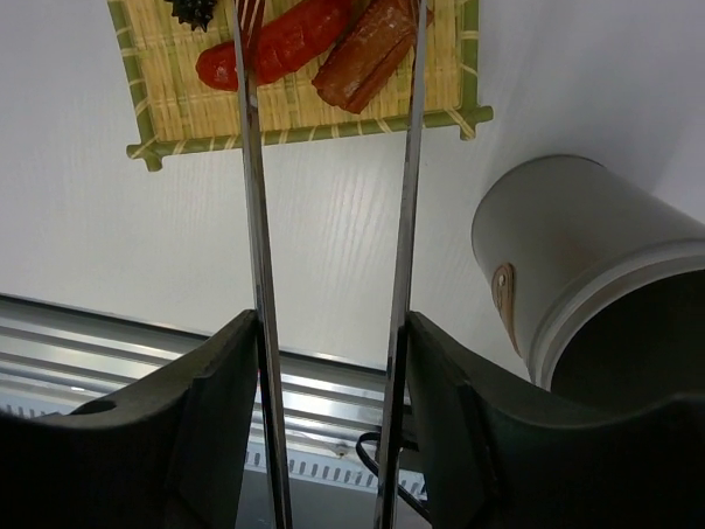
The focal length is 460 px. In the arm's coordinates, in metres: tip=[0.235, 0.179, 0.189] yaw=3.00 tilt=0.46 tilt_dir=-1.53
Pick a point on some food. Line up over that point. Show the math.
Food: at (306, 30)
Going straight down, the gripper lands at: (356, 181)
Gap right in the image ≈ -0.026 m
Gap up in the image ≈ 0.091 m
Image right, in the arm's axes = (cos(yaw), sin(yaw)) = (cos(3.00), sin(3.00)) = (-0.990, 0.141)
Image up, in the arm's axes = (-sin(yaw), cos(yaw)) = (-0.141, -0.990)
Move = gap right × image right + gap up × image up = -0.026 × (-0.990, 0.141) + 0.091 × (-0.141, -0.990) = (0.013, -0.094) m
Goal = tip + move = (0.235, 0.179) + (0.013, -0.094) = (0.248, 0.085) m
Distance to move = √(0.013² + (-0.094)²) = 0.095 m
Already lined up (within 0.02 m)? 0.095 ≥ 0.02, so no
